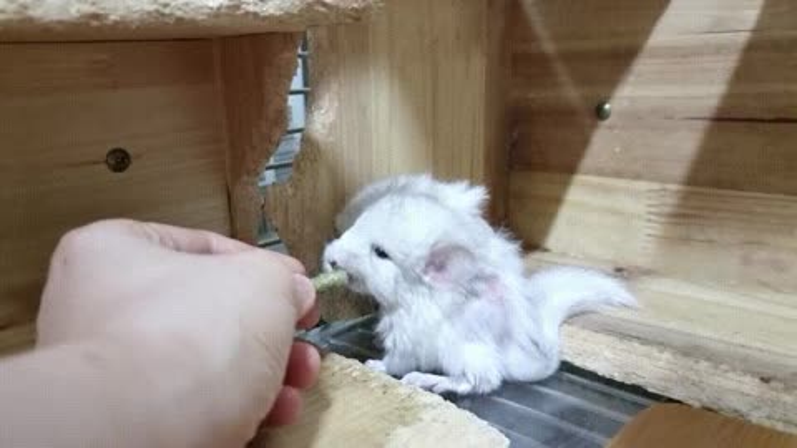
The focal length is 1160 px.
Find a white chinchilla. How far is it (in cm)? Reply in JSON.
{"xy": [457, 287], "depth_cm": 49.8}
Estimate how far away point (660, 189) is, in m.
0.570
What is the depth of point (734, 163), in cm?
54.2
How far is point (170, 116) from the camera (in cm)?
44.6
